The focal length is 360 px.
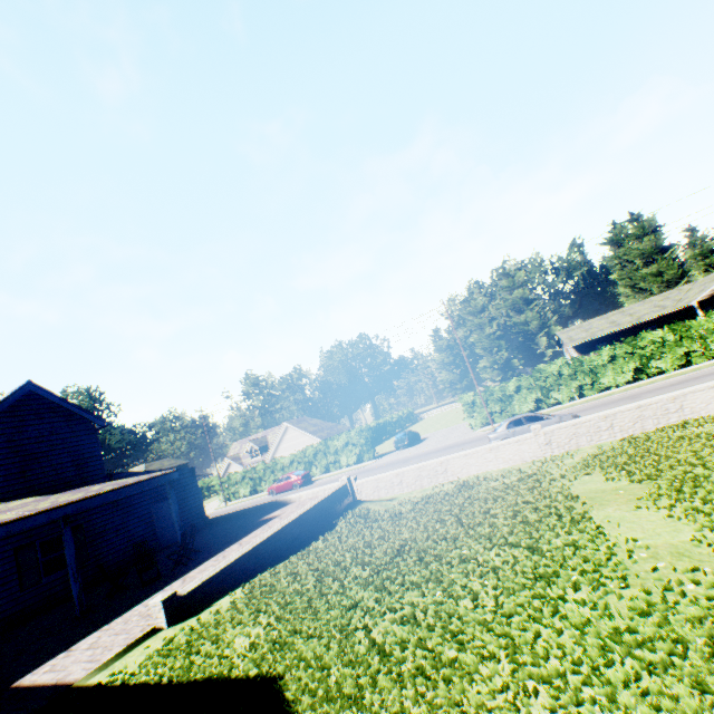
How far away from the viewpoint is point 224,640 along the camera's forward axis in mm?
6633

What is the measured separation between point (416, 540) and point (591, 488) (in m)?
4.71

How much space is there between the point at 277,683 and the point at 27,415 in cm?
1743

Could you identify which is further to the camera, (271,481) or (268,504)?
(271,481)

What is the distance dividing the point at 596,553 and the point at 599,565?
1.39 ft

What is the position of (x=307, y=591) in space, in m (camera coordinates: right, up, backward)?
(-1.05, -4.97, -7.55)

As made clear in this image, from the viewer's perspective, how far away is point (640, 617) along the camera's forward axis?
151 inches

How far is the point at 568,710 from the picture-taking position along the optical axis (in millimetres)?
3041

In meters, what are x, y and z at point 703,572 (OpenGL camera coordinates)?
(4.07, -2.53, -4.19)

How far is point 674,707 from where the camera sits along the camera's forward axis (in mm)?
2816

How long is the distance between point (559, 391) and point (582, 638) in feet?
99.5

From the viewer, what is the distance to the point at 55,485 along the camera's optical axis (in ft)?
51.4

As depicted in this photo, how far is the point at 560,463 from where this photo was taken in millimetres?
14312

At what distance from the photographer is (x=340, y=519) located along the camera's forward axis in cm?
1495

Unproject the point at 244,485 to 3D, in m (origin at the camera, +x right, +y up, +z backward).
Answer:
(-13.54, -15.57, -43.12)

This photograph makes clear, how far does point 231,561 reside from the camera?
10352 mm

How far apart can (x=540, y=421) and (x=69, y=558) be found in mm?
20890

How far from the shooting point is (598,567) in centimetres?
506

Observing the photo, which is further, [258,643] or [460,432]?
[460,432]

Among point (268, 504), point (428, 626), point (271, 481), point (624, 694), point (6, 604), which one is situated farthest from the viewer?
point (271, 481)

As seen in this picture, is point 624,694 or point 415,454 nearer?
point 624,694

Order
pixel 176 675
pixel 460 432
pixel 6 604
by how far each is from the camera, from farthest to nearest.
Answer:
pixel 460 432 > pixel 6 604 > pixel 176 675

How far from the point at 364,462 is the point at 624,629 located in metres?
34.4
